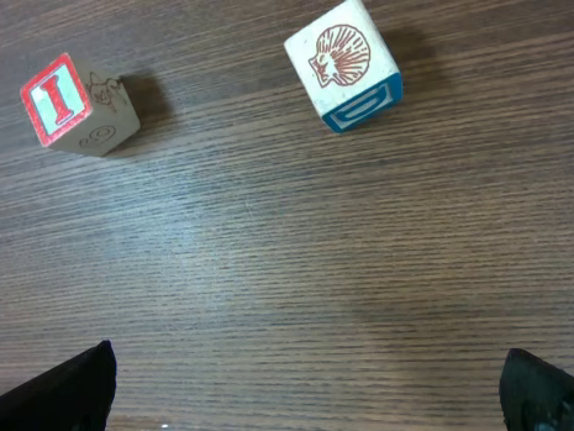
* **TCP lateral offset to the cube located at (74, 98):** 9.7 cm to the left
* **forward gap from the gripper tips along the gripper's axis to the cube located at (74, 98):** 9.7 cm
